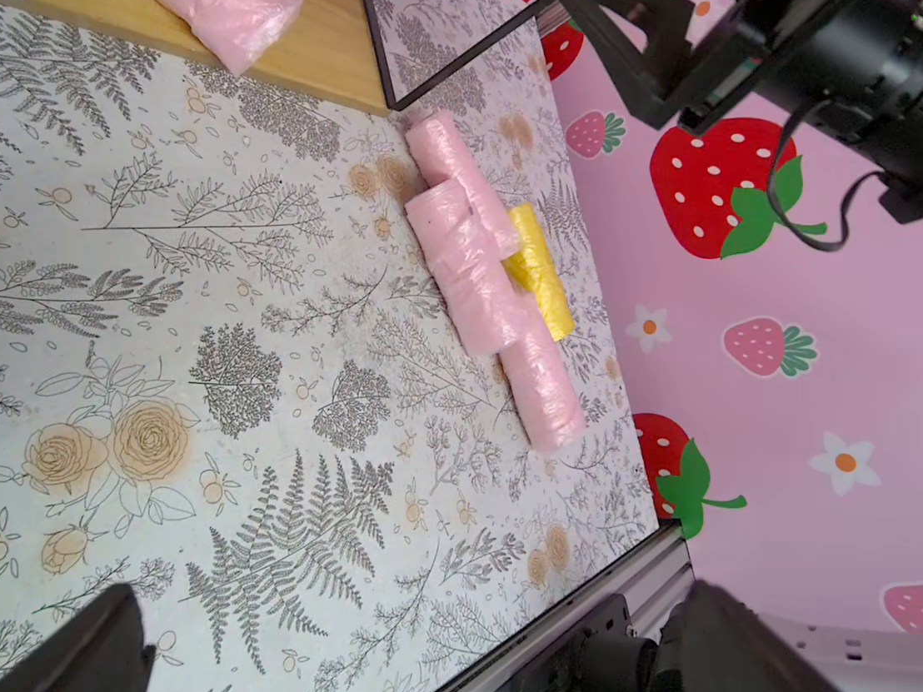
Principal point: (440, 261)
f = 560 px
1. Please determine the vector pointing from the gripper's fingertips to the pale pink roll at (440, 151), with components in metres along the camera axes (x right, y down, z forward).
(0.014, -0.160, 0.391)
